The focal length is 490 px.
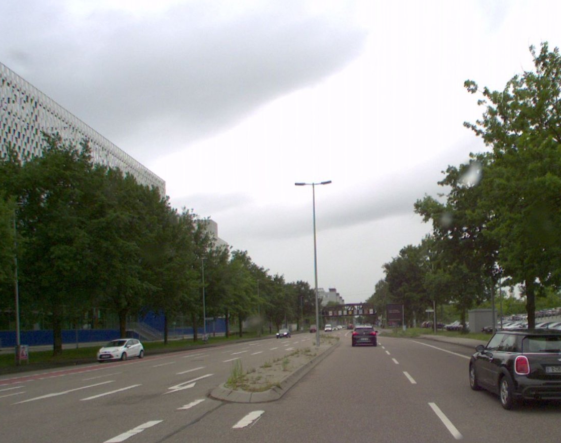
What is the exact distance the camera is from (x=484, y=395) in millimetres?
9292

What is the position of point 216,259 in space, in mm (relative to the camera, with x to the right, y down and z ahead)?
(-7964, 5249, 67480)

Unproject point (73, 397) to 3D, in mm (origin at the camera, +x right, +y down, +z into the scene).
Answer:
(-5196, 4474, 13087)

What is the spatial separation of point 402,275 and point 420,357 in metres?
46.4

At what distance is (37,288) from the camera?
42073 mm

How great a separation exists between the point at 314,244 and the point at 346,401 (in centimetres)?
2193

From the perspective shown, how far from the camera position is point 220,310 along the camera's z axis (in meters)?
71.6

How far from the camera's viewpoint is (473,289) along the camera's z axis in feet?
143

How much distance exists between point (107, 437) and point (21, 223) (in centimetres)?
3446

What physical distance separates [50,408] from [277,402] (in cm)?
526

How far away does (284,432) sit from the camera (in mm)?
6727

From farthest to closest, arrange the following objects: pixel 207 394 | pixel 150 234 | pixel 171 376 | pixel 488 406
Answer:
pixel 150 234 → pixel 171 376 → pixel 207 394 → pixel 488 406

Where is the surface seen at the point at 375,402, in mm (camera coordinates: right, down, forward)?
(1816, 3406, 8876)

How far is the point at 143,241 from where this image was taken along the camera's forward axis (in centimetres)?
4312

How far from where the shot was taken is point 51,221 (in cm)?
4561

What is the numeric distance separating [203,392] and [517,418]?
7.34 meters

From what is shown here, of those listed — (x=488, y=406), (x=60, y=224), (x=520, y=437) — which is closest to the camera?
(x=520, y=437)

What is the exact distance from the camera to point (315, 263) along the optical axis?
30888 millimetres

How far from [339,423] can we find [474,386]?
5.04 m

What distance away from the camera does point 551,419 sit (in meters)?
6.63

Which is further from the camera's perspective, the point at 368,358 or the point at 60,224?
the point at 60,224

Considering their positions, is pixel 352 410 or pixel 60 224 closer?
pixel 352 410

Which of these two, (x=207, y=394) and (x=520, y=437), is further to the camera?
(x=207, y=394)
